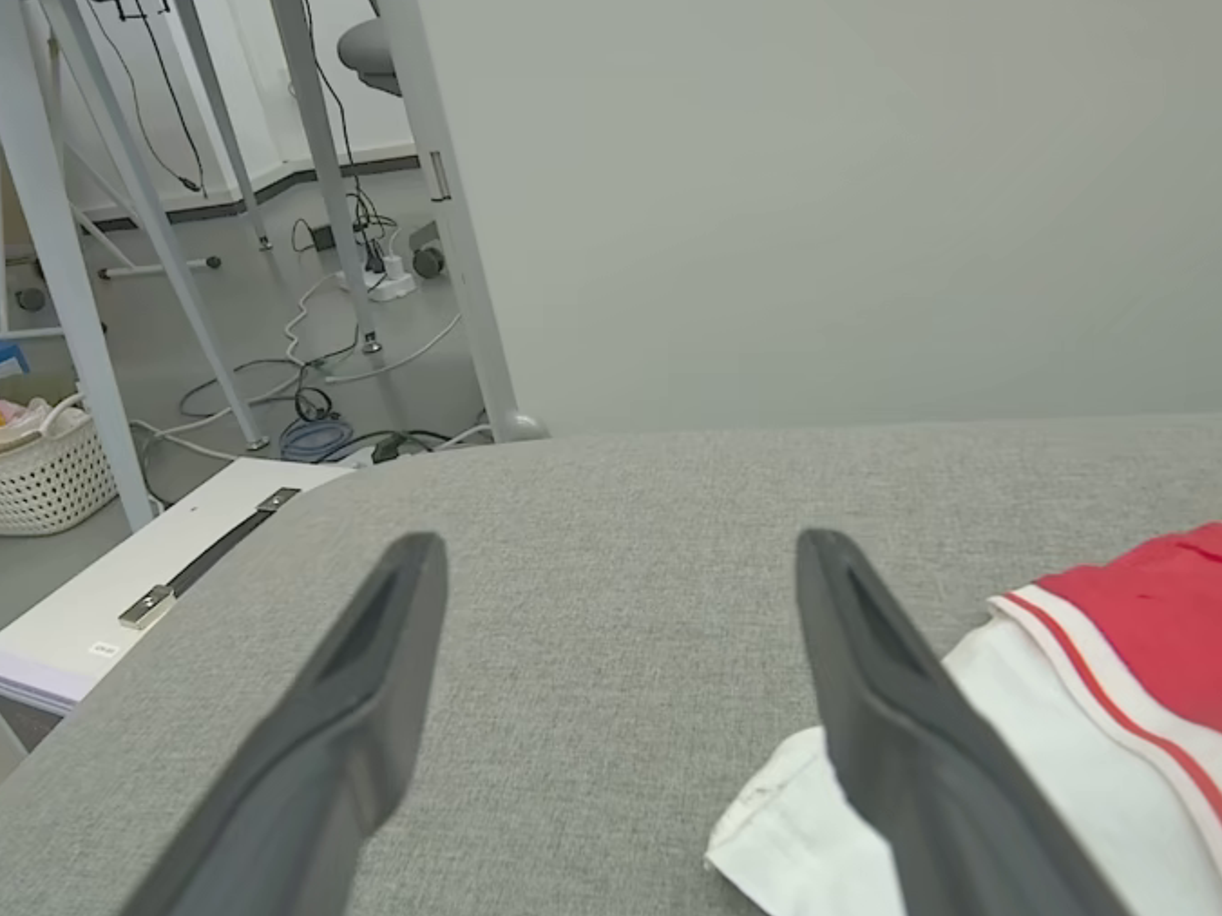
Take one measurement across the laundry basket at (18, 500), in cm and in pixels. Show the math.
Real span ≈ 12.5 cm
Opposite edges: (3, 450), (29, 535)
Apparent span = √((29 - 3)² + (535 - 450)²) = 89 px
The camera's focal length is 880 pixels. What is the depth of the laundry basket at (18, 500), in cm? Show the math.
Distance = focal length · real span / apparent span = 880 · 12.5 / 89 = 123.6 cm
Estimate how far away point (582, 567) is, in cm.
33.3
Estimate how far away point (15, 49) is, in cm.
85.5
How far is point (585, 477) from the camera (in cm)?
40.3
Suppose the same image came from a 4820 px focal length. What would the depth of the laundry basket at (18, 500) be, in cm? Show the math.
Distance = focal length · real span / apparent span = 4820 · 12.5 / 89 = 677.0 cm
